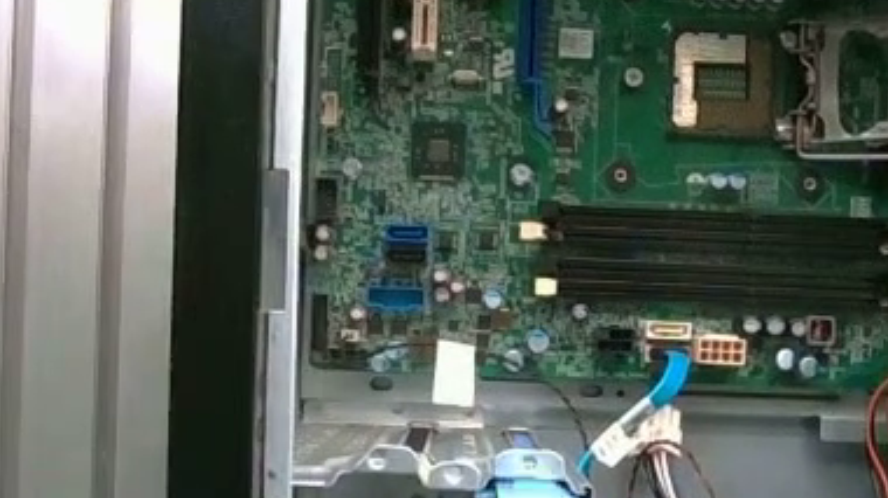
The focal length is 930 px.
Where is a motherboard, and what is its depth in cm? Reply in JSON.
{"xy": [641, 40], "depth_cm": 36.0}
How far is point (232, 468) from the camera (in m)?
0.204
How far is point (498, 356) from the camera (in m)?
0.362
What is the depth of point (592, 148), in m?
0.361
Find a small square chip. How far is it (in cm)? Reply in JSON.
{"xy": [438, 141], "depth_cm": 35.9}
